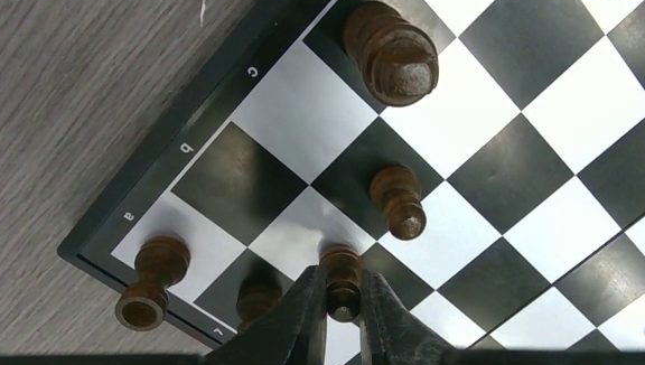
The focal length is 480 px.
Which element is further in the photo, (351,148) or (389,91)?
(351,148)

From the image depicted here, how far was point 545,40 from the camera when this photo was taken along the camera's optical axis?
0.141 m

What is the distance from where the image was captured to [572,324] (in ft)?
0.606

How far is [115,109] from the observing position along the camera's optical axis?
16.4cm

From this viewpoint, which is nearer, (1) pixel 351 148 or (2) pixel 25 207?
(1) pixel 351 148

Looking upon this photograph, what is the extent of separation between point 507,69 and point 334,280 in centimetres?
8.4

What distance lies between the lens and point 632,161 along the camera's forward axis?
15.7cm

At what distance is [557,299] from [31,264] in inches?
7.94

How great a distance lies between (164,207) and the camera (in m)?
0.161

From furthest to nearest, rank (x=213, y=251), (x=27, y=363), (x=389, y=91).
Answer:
(x=213, y=251) → (x=389, y=91) → (x=27, y=363)

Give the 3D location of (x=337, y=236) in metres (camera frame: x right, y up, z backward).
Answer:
(0.005, -0.019, -0.166)

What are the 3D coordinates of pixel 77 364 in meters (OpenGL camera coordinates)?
(-0.017, -0.013, -0.034)

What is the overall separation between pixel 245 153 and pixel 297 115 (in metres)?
0.020

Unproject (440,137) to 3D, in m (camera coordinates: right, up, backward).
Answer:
(0.038, 0.014, -0.153)

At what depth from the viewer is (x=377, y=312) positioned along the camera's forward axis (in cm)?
10.1

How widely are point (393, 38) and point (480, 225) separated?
92mm

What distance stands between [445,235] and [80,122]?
129 mm

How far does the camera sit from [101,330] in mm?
200

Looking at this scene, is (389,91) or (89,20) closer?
(389,91)

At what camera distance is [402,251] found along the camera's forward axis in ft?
0.556

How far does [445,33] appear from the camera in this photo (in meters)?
0.140

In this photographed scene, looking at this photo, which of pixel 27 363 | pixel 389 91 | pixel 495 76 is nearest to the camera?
pixel 27 363

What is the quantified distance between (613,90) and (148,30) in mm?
145
